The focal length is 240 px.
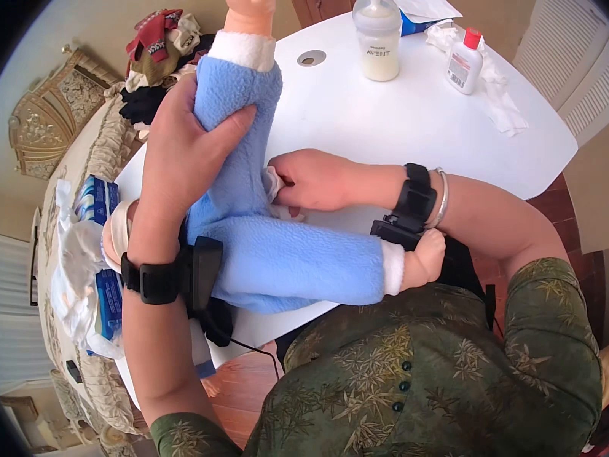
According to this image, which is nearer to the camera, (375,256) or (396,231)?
(375,256)

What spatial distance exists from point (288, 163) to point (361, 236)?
0.107m

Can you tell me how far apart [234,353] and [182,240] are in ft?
0.636

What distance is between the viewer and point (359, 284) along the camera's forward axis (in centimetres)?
19.2

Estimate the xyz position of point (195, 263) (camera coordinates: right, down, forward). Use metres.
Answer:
(-0.096, 0.029, 0.187)

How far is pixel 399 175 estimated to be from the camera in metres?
0.209

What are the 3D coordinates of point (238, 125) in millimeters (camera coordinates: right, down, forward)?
(-50, -76, 159)

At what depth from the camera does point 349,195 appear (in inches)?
8.81

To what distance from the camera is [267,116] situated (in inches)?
7.58

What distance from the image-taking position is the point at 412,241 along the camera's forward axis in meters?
0.218

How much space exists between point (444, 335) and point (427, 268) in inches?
2.90

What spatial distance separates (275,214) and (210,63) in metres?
0.185

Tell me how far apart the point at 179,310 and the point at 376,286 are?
184mm

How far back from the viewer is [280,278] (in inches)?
8.12

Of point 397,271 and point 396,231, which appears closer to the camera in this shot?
point 397,271

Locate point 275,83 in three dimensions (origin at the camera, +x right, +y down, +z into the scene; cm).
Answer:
(-2.5, -11.2, 15.6)

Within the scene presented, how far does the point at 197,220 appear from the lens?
238 mm

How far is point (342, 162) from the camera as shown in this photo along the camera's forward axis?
0.731 feet

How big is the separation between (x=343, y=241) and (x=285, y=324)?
0.158 metres

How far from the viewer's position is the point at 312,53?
1.271 feet
